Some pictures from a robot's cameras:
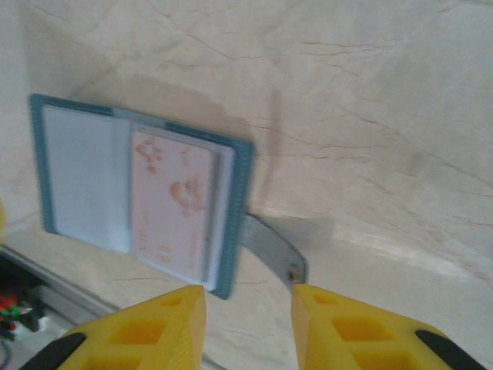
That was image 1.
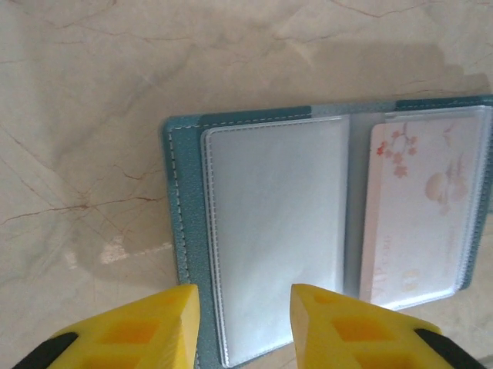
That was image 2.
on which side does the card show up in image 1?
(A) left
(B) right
A
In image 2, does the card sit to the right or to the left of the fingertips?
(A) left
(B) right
B
